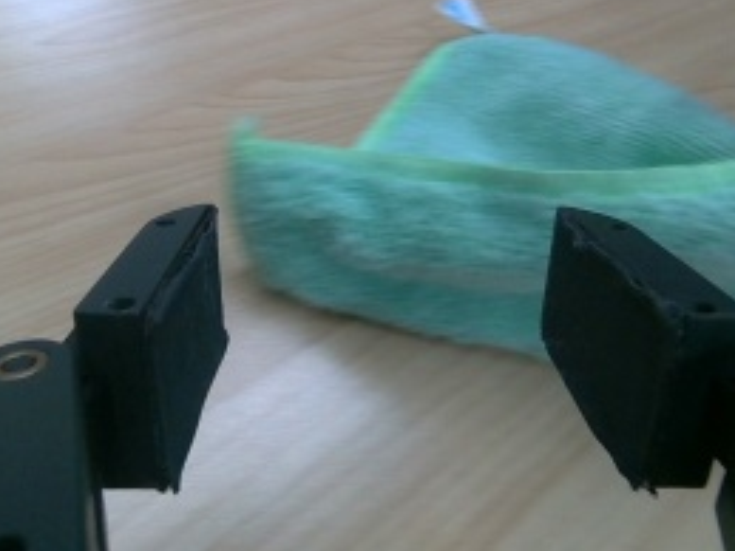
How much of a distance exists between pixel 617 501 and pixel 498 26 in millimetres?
220

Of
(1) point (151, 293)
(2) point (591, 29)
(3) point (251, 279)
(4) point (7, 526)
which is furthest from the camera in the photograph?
(2) point (591, 29)

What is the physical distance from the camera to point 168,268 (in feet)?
0.246

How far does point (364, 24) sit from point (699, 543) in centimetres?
23.6

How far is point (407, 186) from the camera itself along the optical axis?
0.182 m

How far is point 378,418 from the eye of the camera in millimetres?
180

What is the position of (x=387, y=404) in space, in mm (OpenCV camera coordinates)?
(6, 38, 182)

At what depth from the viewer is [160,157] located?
213 millimetres

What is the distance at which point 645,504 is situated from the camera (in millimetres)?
184

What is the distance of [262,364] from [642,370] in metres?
0.123

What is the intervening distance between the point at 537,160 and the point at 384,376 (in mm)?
114

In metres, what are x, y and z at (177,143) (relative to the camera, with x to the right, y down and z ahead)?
(-0.068, -0.047, 0.217)

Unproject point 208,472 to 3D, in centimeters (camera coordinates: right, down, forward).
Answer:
(-4.2, 5.2, 16.2)

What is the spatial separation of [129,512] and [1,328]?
0.064 meters

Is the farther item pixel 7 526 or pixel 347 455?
pixel 347 455

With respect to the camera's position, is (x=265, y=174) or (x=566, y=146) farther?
(x=566, y=146)

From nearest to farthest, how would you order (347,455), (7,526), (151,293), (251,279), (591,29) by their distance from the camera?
(7,526)
(151,293)
(347,455)
(251,279)
(591,29)

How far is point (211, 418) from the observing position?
16.9cm

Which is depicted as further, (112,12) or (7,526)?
(112,12)

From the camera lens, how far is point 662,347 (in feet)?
0.243

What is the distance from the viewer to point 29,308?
17.4 cm

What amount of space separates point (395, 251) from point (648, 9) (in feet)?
0.836

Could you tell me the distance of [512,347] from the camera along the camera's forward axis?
0.200 meters
